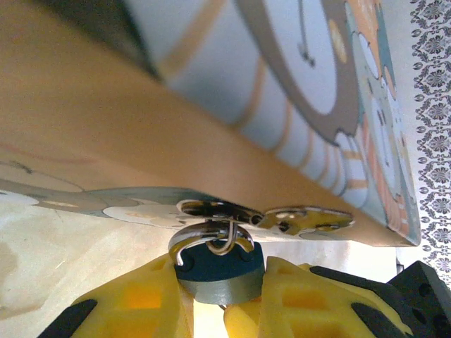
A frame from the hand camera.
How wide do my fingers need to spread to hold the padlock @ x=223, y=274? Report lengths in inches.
1.0in
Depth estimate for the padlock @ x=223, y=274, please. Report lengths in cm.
7.7cm
